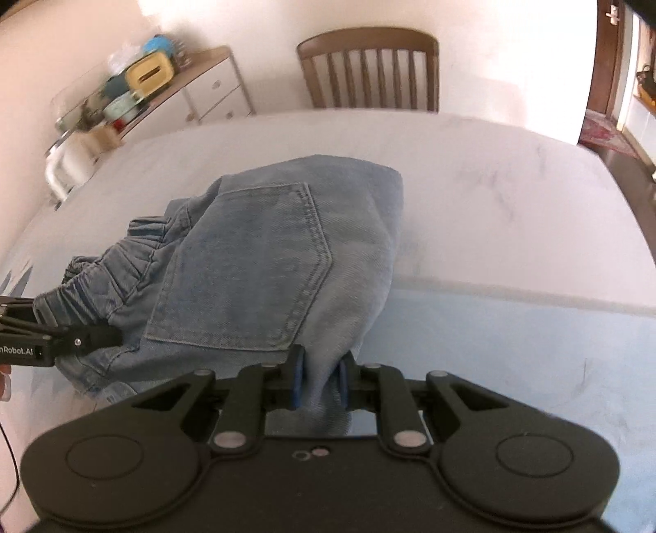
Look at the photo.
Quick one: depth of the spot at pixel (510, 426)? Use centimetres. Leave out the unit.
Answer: 5.4
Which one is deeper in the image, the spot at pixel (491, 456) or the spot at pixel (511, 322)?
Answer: spot at pixel (511, 322)
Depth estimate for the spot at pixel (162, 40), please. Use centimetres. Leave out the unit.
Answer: 73.3
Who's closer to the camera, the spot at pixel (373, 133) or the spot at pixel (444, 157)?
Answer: spot at pixel (444, 157)
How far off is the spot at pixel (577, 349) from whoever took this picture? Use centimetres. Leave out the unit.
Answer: 13.7
